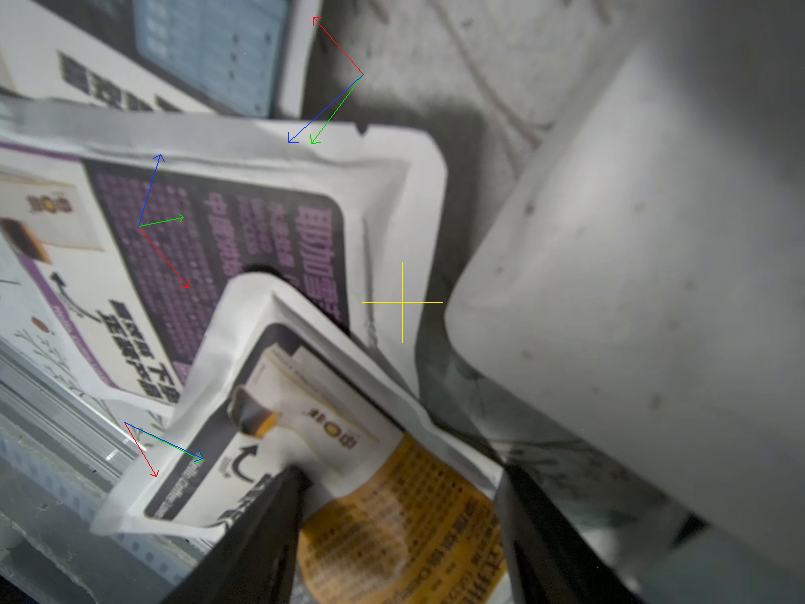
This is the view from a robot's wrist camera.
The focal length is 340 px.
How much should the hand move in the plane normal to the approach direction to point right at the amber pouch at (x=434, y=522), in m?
0.007 metres to the right, then 0.002 metres down
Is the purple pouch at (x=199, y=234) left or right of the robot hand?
left
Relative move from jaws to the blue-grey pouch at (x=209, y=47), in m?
0.033 metres to the left, then 0.097 metres up, then 0.005 metres forward
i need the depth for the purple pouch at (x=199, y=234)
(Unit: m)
approx. 0.074 metres
